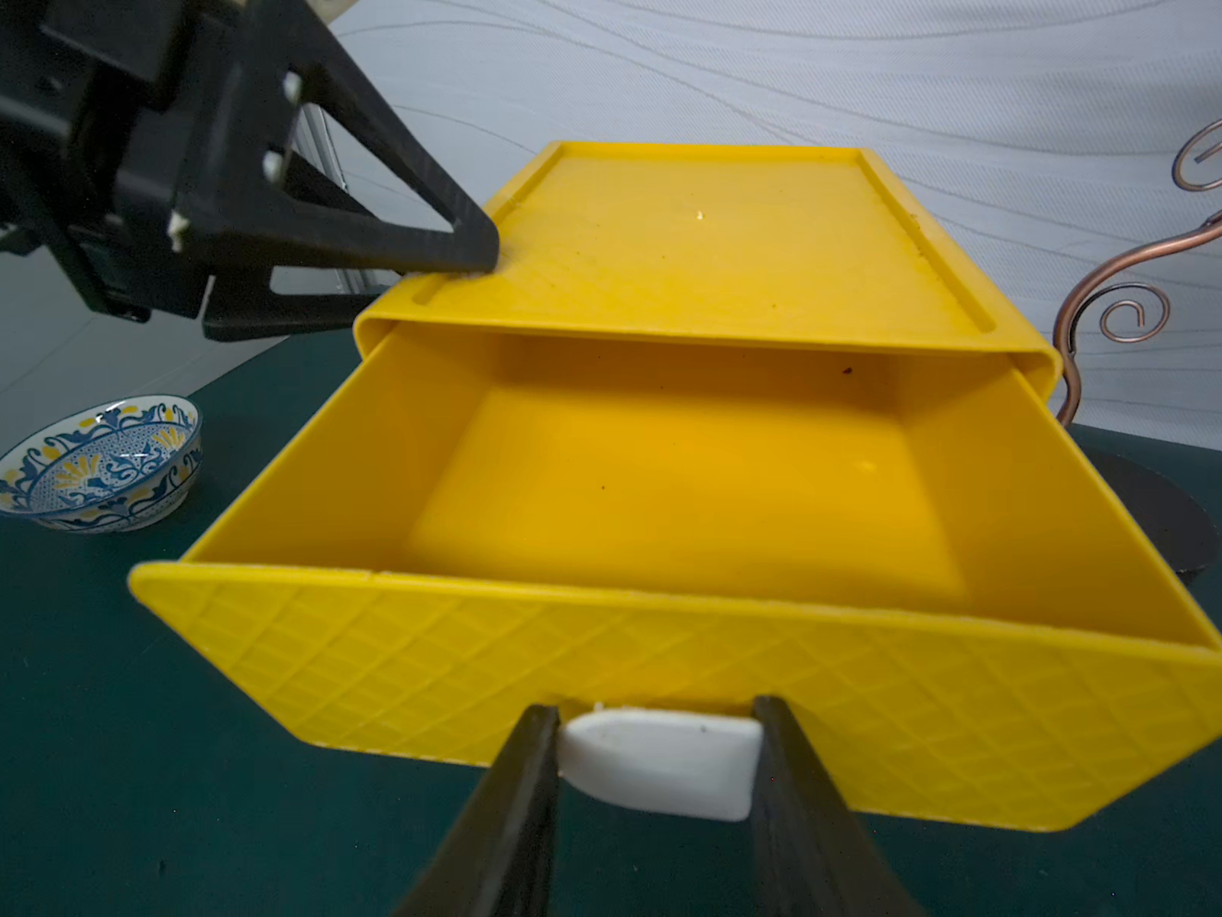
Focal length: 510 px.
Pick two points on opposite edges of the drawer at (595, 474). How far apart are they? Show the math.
Real span ≈ 17.7 cm
Edges: (416, 279), (910, 817)
Apparent span = √((910 − 416)² + (817 − 279)²) = 730 px
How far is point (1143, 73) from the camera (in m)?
0.347
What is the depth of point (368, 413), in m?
0.142
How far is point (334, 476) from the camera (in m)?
0.128
